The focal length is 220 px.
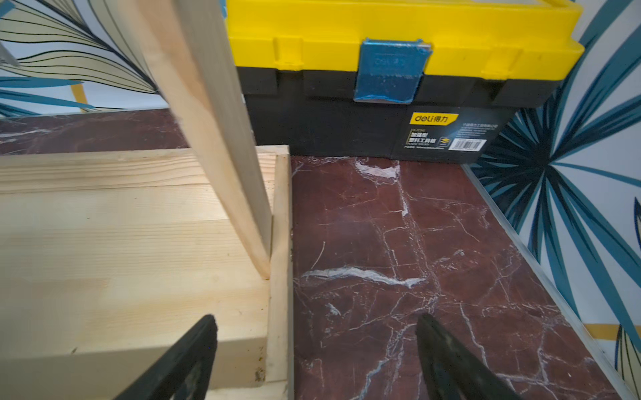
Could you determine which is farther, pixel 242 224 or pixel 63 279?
pixel 63 279

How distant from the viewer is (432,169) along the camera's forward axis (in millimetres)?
336

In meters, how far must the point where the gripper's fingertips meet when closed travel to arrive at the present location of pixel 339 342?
0.135

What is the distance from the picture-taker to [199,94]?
82 millimetres

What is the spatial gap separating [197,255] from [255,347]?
4.39 inches

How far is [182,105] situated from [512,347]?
1.009 ft

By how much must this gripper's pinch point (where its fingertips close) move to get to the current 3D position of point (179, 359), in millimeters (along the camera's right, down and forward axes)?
(-43, -3, -24)

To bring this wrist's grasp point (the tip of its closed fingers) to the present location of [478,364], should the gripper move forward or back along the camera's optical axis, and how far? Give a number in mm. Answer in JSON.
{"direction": "back", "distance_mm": 28}

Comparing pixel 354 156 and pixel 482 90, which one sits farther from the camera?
pixel 354 156

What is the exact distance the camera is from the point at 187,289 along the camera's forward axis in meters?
0.226

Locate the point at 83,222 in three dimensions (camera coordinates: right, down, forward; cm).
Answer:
(-27.7, 2.9, 26.9)

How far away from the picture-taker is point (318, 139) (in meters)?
0.311

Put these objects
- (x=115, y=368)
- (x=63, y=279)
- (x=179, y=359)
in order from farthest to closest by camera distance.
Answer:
(x=63, y=279), (x=115, y=368), (x=179, y=359)

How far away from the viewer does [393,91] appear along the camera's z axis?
24.4 cm

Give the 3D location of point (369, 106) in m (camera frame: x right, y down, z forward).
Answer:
(0.063, -0.099, 0.264)

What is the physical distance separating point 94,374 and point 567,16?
1.649 feet

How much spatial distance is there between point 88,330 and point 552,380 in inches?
16.16

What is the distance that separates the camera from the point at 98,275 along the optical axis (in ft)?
0.766

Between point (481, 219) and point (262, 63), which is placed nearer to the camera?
point (262, 63)

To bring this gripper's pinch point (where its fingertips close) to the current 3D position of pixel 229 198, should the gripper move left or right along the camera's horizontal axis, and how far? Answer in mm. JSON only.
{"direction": "left", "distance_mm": 49}

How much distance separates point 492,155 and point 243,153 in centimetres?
39.9

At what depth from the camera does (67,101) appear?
42.6cm

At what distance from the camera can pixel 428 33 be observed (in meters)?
0.213

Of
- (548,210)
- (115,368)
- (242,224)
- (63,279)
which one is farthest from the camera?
(548,210)

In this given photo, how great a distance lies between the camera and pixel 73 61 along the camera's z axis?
38.3cm

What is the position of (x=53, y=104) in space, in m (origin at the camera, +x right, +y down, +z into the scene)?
(-0.497, -0.163, 0.427)

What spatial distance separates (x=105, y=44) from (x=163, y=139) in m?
0.178
